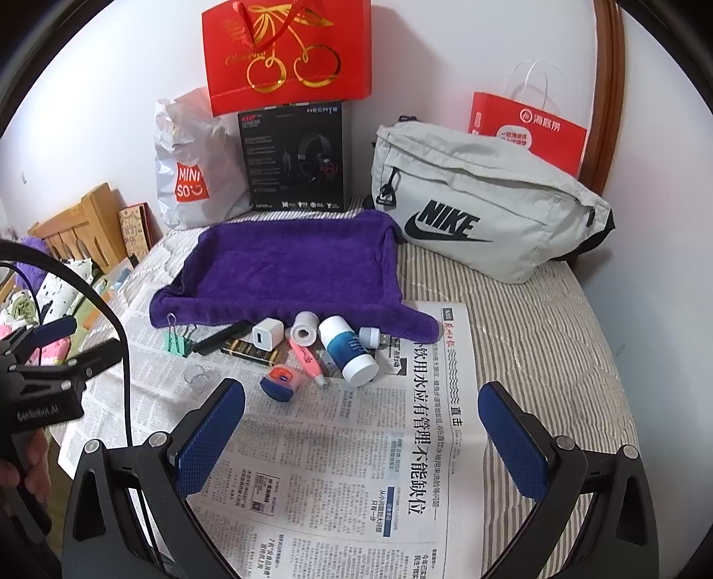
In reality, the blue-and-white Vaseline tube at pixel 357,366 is 3 centimeters wide.
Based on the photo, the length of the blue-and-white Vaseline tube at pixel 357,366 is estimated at 8 centimeters.
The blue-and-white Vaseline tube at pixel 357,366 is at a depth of 26 centimeters.
